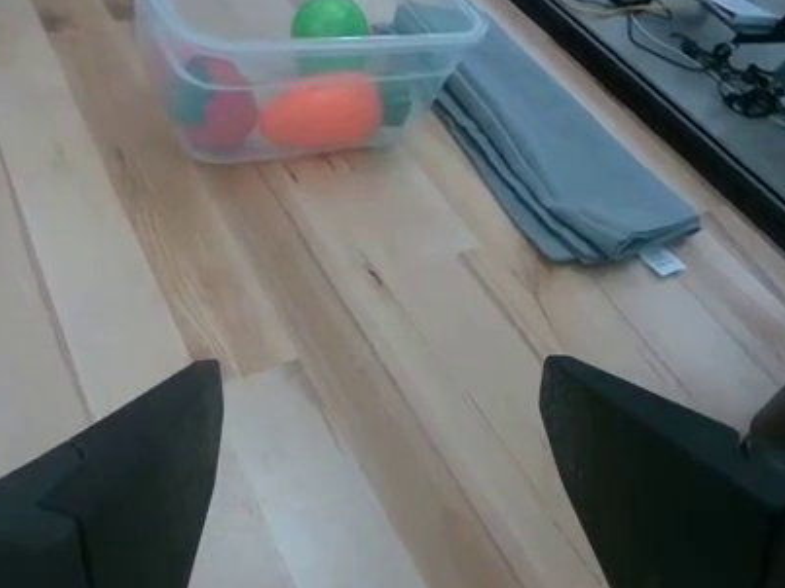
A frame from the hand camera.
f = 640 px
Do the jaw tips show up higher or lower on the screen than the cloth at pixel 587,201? Lower
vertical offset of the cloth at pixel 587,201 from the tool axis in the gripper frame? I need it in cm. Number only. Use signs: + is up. -3.7
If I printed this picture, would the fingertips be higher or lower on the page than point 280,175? Lower
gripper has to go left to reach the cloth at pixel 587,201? No
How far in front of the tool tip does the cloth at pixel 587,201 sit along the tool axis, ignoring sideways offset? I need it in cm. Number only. 27.7
